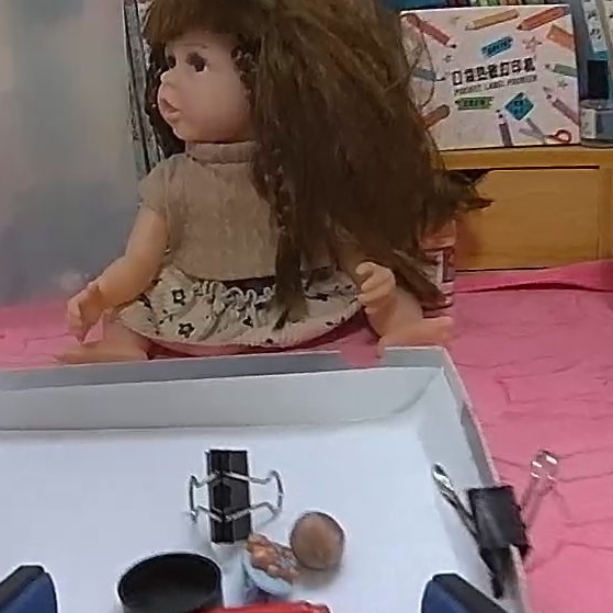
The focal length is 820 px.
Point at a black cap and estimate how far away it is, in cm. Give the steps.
Pixel: (172, 593)
Endpoints: (117, 595), (222, 595)
Size in the image = 222 - 117 = 105 px
Actual size: about 3.4 cm
Depth = focal length * actual size / size in the image = 820 * 3.4 / 105 = 26.6 cm
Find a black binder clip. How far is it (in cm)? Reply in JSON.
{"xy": [230, 495], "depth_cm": 28.7}
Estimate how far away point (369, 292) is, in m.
0.409
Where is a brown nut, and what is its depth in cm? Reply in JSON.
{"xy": [320, 541], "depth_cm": 26.9}
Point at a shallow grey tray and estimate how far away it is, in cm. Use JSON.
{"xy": [461, 412], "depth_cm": 31.3}
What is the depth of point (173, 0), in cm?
42.2
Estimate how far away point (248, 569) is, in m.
0.257
